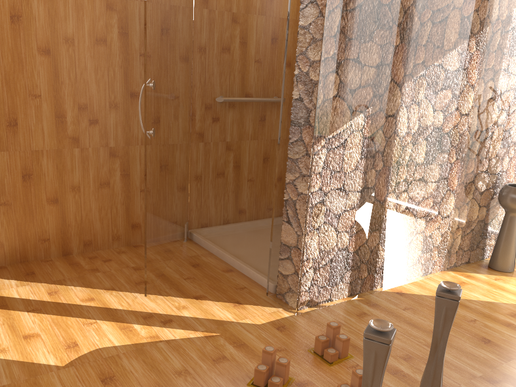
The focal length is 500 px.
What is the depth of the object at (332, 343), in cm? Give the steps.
Edges: (318, 335), (351, 357)
Real span ≈ 16.9 cm
Span in the image = √((351 − 318)² + (357 − 335)²) = 40 px
Depth = focal length × real span ÷ span in the image = 500 × 16.9 ÷ 40 = 211.2 cm
